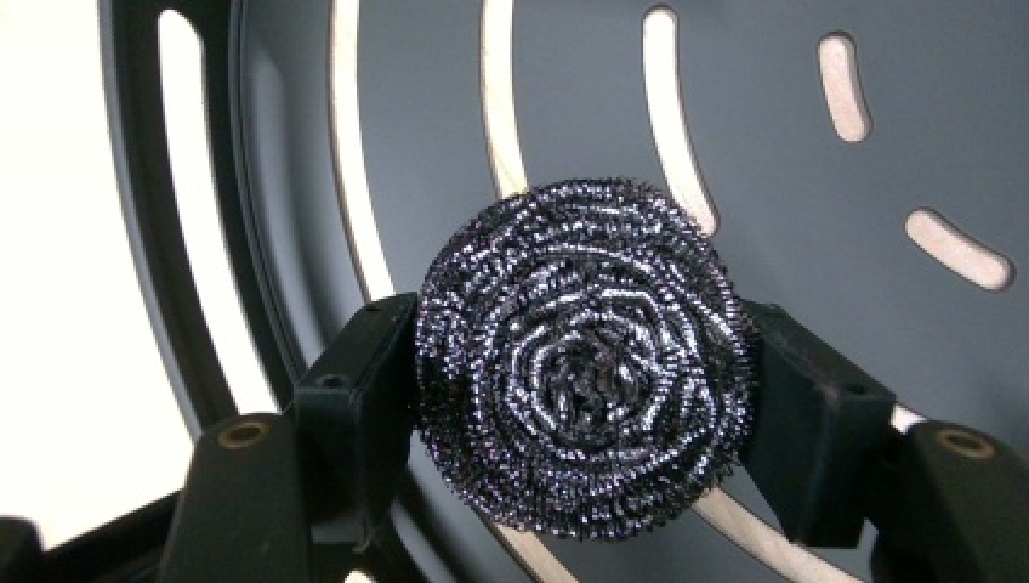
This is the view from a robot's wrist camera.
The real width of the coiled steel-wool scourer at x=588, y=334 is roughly 0.048 metres.
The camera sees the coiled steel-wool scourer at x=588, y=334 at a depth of 0.070 metres.
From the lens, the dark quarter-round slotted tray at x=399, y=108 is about 0.136 metres away.
